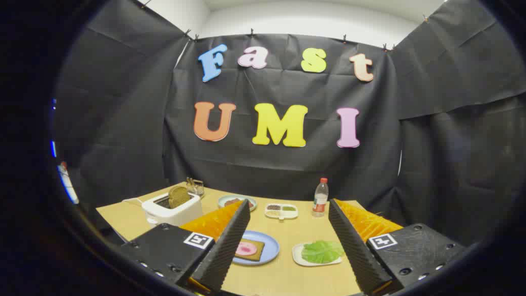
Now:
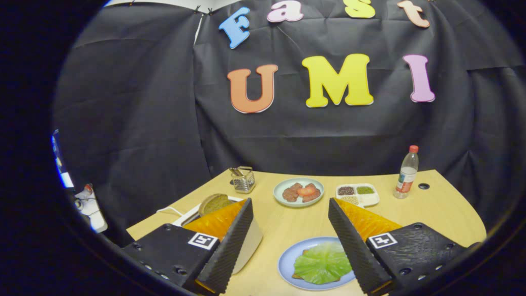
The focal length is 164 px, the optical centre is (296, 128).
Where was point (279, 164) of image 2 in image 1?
[223, 185]
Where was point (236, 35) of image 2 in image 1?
[209, 70]
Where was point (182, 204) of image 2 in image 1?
[146, 200]
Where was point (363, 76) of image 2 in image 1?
[300, 124]
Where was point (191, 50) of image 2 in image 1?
[171, 72]
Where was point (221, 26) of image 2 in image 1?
[201, 57]
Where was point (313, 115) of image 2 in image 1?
[257, 150]
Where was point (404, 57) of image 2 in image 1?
[338, 110]
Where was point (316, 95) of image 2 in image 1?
[261, 135]
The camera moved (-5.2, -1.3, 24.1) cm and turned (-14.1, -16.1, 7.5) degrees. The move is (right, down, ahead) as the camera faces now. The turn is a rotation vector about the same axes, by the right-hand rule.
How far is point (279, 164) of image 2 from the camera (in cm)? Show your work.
Match in image 1: (223, 185)
Lens distortion: too large to triangulate
Depth by eye ≈ 92.4 cm
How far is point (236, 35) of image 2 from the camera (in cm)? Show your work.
Match in image 1: (209, 70)
Lens distortion: too large to triangulate
Depth by eye ≈ 89.2 cm
